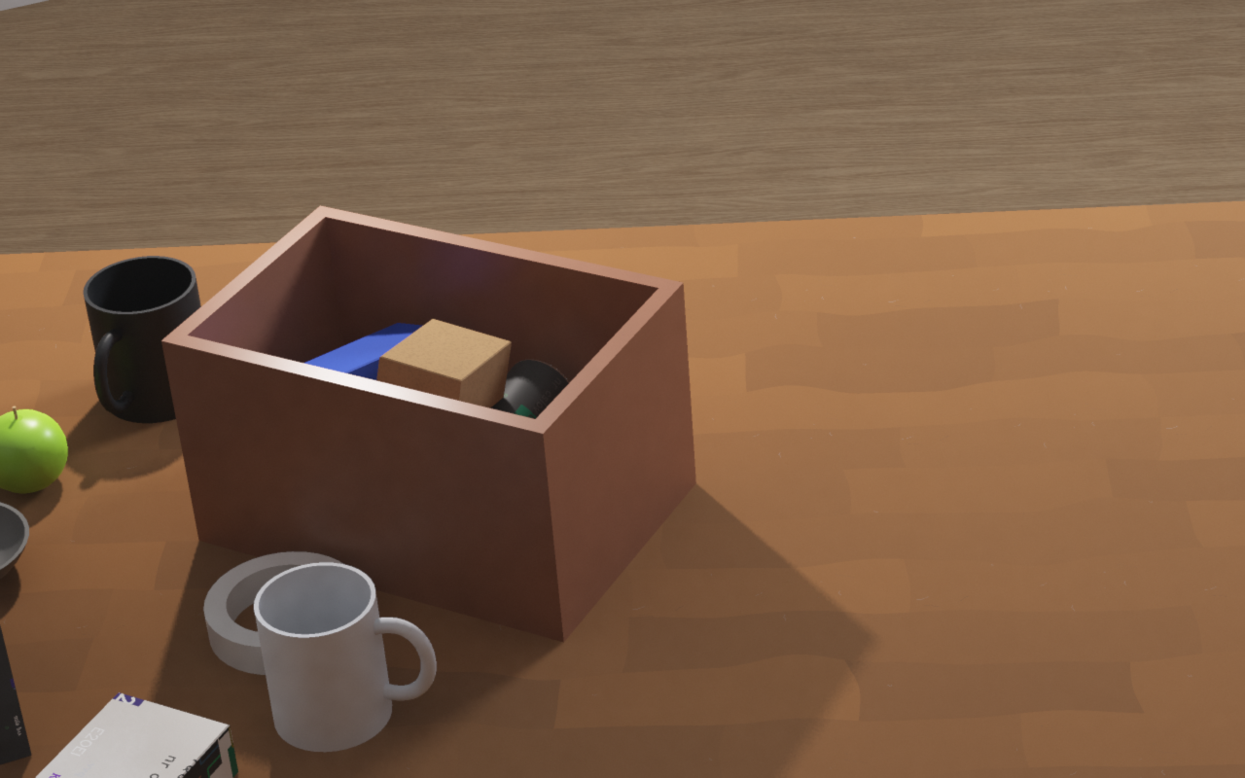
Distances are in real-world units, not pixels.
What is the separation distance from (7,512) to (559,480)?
0.443 m

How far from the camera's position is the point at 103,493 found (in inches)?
80.31

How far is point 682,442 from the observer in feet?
6.439

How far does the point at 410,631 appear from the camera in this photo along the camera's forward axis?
175.1 cm

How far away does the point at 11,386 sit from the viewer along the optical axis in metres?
2.173

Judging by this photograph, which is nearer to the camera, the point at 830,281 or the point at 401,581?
the point at 401,581

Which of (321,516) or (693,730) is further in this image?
(321,516)

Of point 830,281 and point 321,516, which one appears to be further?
point 830,281

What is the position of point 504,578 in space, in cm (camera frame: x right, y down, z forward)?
(-7.9, 12.7, 185.0)

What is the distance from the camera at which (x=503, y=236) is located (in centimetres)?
231.9

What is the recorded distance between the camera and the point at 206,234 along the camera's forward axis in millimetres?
4258

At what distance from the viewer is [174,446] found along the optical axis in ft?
6.843

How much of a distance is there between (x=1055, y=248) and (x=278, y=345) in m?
0.654

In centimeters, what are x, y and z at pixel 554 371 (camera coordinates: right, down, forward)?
(-4.8, -1.3, 195.3)

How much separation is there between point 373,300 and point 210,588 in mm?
270

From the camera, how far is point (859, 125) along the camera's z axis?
4413mm

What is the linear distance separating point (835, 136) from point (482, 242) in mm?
2473
